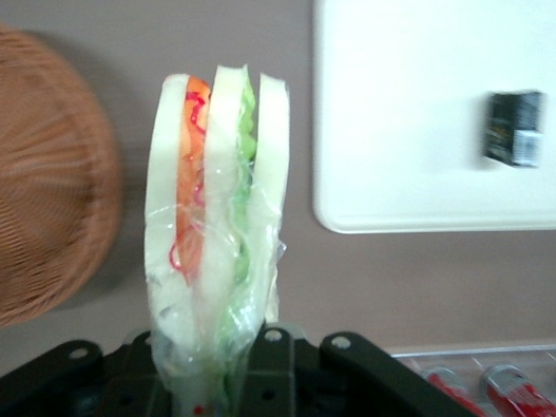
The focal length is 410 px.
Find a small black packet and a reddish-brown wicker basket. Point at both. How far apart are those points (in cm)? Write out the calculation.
Small black packet: pixel (515, 128), depth: about 39.5 cm
Reddish-brown wicker basket: pixel (11, 195), depth: about 41.3 cm
Difference in the image plane: about 50.6 cm
Depth difference = 41.3 - 39.5 = 1.8 cm
Total distance = sqrt(difference in the image plane^2 + depth difference^2) = sqrt(50.6^2 + 1.8^2) = 50.6 cm
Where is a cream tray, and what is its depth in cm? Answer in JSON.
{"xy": [410, 90], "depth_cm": 43.3}
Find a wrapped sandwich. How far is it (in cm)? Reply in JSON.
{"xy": [216, 227], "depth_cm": 10.8}
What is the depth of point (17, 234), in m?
0.415
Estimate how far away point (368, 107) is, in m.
0.434
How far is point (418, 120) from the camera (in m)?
0.438
